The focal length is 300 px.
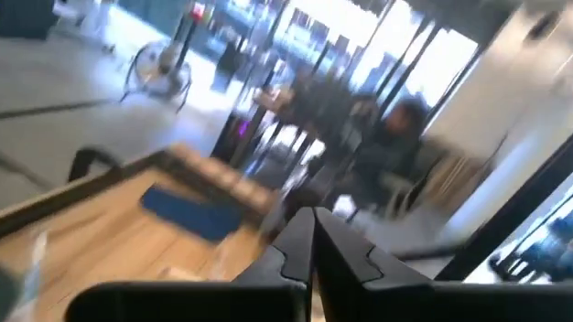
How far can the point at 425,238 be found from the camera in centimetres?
354.6

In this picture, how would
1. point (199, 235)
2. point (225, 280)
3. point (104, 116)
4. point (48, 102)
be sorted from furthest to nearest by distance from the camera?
1. point (104, 116)
2. point (48, 102)
3. point (199, 235)
4. point (225, 280)

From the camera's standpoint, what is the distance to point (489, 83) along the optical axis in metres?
3.774

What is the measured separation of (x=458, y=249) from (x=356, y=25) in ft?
12.708

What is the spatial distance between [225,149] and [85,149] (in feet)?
6.833

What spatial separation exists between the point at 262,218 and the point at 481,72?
4187 mm

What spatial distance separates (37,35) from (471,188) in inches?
213.20

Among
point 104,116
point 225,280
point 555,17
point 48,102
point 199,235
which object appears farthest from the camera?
point 555,17

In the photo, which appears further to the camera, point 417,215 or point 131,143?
point 417,215

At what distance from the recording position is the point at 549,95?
143.44 inches

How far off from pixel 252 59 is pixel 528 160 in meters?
3.913

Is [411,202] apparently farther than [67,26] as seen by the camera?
No

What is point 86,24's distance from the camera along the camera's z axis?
12.946 ft

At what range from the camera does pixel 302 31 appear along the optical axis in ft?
12.879

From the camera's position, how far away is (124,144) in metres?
2.282

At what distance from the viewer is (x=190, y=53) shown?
4.213 metres

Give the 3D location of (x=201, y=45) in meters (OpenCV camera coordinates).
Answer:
(-1.182, -1.615, 4.152)

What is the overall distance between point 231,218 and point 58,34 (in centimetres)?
401.9

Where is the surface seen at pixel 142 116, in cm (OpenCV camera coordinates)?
(-134.8, -41.5, 278.0)

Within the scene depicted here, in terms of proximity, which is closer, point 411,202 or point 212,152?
point 411,202

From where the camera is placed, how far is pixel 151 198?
2.028 feet

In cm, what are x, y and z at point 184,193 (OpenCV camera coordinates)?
(-23.7, 7.6, 68.9)

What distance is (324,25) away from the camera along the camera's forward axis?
3913 millimetres
